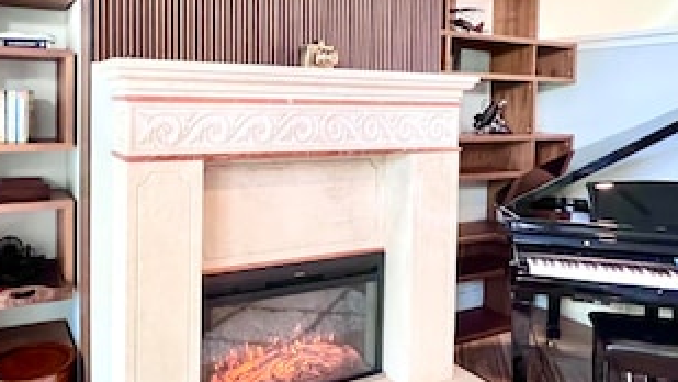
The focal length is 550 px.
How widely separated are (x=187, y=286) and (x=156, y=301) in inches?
4.1

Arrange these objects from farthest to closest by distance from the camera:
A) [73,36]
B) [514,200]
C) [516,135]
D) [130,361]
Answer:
[516,135] → [514,200] → [73,36] → [130,361]

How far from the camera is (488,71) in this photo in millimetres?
3424

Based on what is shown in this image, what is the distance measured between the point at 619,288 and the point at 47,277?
2.17 m

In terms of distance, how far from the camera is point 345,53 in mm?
2174

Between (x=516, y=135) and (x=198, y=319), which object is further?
(x=516, y=135)

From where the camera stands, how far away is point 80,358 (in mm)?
2044

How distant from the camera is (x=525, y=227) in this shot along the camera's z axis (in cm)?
239

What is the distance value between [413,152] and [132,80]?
1.11 metres

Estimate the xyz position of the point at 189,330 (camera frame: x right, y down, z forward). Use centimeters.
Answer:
(-49, 43, 178)

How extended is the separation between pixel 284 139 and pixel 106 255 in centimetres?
70

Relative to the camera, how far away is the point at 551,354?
10.5 ft

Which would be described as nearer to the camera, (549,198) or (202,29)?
(202,29)

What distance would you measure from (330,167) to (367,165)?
0.61 feet

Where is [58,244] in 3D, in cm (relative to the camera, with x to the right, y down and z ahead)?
(-118, 22, 220)

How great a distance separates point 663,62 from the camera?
3.15m

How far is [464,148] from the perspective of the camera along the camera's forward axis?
11.0 ft

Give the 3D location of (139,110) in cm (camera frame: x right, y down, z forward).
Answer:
(-60, -24, 155)

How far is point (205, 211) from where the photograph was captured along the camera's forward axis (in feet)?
6.14

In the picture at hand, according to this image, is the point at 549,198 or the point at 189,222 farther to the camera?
the point at 549,198

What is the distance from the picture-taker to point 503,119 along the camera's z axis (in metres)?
3.40

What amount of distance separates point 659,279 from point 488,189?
135 cm

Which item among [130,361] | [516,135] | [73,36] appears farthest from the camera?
[516,135]
